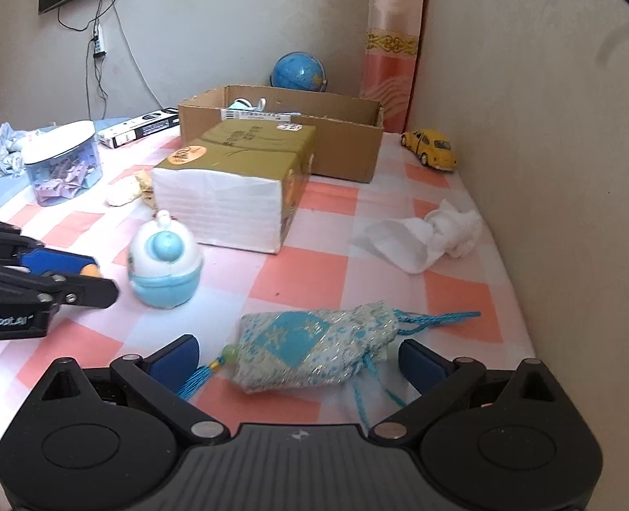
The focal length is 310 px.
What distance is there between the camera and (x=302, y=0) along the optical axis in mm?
937

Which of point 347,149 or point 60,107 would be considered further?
point 60,107

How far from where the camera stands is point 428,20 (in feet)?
2.015

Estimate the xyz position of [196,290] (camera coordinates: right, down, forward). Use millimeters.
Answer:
(-73, 22, 183)

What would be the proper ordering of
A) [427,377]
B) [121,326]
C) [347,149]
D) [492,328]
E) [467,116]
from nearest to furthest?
1. [427,377]
2. [121,326]
3. [492,328]
4. [347,149]
5. [467,116]

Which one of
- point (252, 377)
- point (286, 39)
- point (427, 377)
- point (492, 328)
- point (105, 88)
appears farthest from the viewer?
point (105, 88)

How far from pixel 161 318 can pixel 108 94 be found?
1724mm

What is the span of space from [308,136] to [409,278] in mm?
143

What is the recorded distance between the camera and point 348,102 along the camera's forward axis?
0.385 metres

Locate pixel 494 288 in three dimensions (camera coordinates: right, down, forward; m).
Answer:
(0.139, 0.024, 0.210)

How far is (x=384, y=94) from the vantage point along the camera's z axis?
31.20 inches

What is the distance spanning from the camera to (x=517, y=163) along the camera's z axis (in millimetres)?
238

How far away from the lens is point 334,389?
139mm

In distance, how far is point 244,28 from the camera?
1.031 metres

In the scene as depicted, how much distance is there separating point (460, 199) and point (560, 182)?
6.09 inches

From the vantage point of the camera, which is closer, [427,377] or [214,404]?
[427,377]

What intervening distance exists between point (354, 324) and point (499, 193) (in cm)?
23.7

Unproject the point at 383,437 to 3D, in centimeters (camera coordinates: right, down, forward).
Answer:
(1.4, 3.6, 5.3)

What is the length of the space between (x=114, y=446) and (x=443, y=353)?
0.165m

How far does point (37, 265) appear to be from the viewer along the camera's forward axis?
0.133 meters

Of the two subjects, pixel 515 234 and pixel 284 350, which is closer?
pixel 284 350

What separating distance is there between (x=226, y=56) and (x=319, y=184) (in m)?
1.198

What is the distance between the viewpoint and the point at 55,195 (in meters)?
0.252
